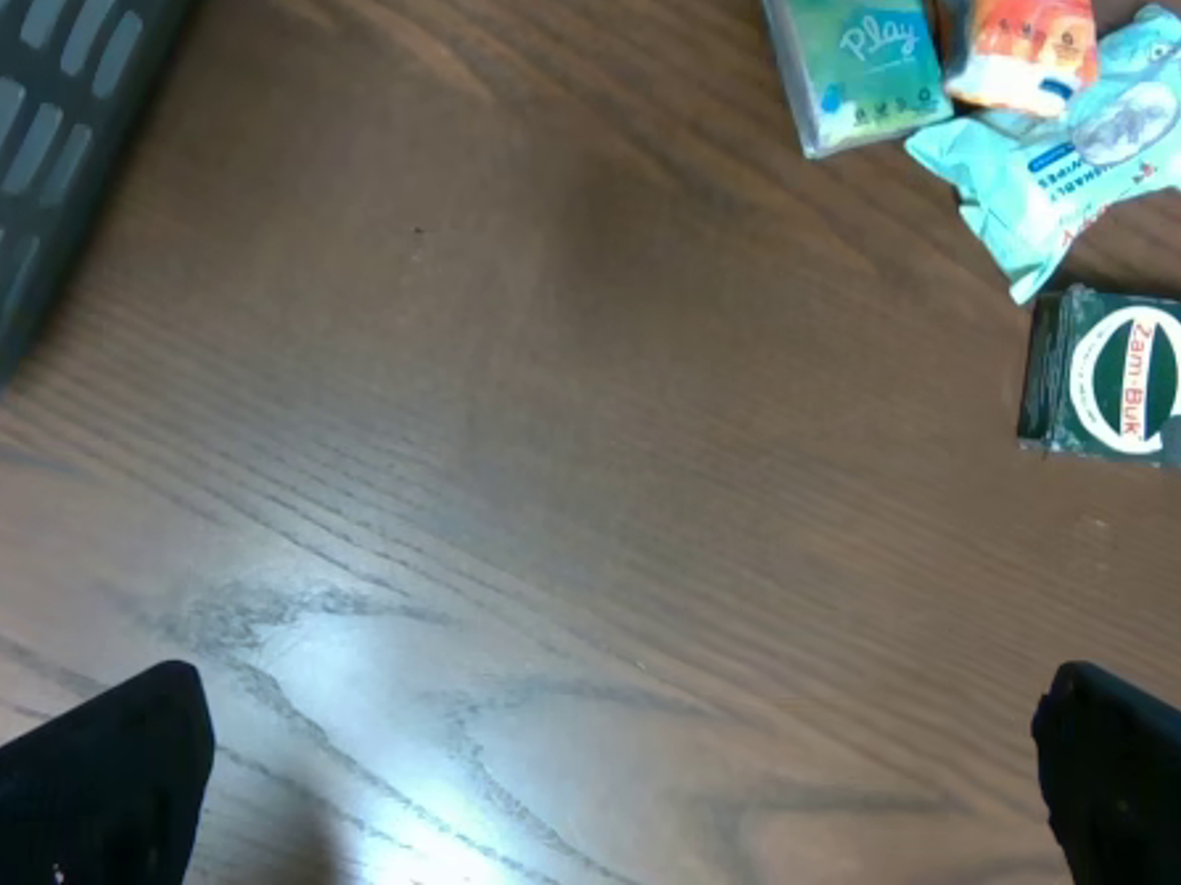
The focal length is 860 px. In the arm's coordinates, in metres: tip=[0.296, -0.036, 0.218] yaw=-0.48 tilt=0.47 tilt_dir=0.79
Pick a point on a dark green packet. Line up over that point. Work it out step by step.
Dark green packet: pixel (1118, 347)
Where the gripper would land: (524, 493)
Offset right in the picture ≈ 0.222 m
Offset up in the picture ≈ 0.057 m
Picture right, in the arm's axes = (cos(yaw), sin(yaw)) = (cos(-0.48), sin(-0.48)) = (0.887, -0.462)
Picture up, in the arm's axes = (-sin(yaw), cos(yaw)) = (0.462, 0.887)
Move = offset right × picture right + offset up × picture up = 0.222 × (0.887, -0.462) + 0.057 × (0.462, 0.887) = (0.223, -0.052) m
Goal = tip + move = (0.296, -0.036) + (0.223, -0.052) = (0.519, -0.088) m
Distance to move = √(0.223² + (-0.052)²) = 0.229 m
Already lined up (within 0.02 m)? 0.229 ≥ 0.02, so no
